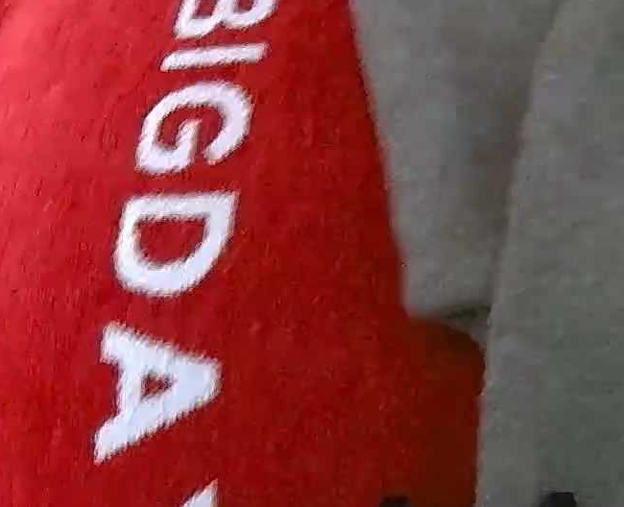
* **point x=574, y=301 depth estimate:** 10.2 cm
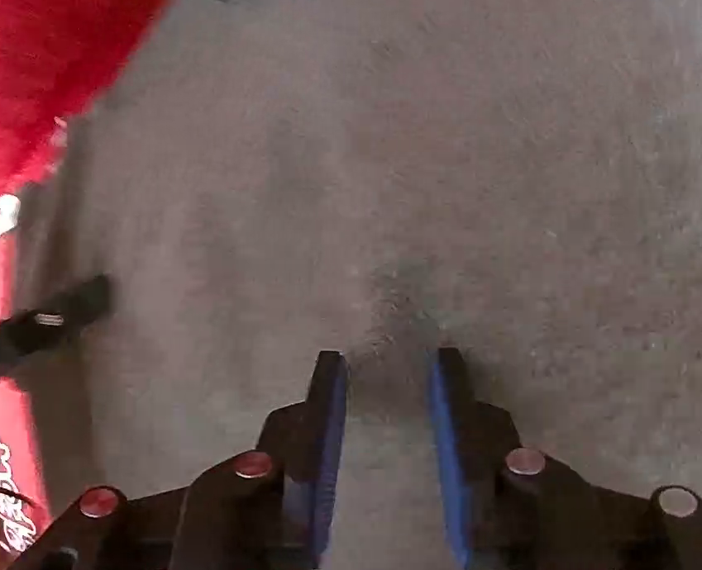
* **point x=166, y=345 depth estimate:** 19.5 cm
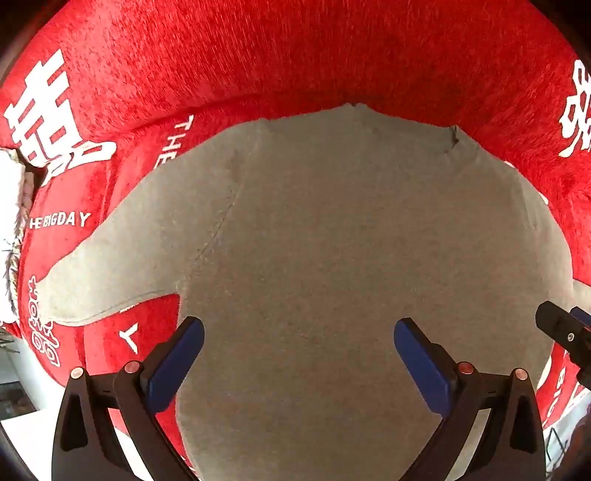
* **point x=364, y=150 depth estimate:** 22.4 cm
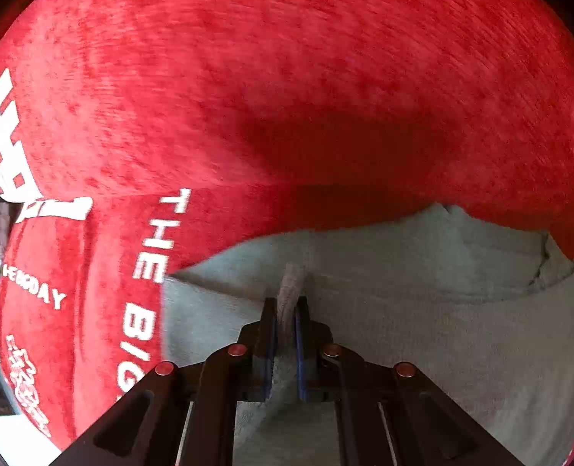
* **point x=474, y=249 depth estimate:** 11.8 cm
